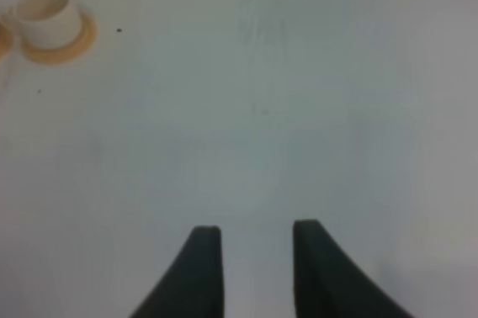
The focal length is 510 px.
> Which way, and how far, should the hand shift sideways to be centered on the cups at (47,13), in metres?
left 0.174m
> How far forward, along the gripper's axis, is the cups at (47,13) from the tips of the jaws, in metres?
~0.374m
